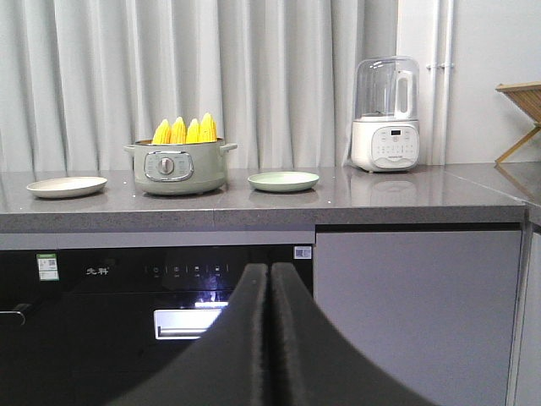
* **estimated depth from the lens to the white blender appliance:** 133.5 centimeters
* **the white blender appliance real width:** 21.5 centimeters
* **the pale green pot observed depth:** 100.8 centimeters
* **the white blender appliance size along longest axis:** 35.5 centimeters
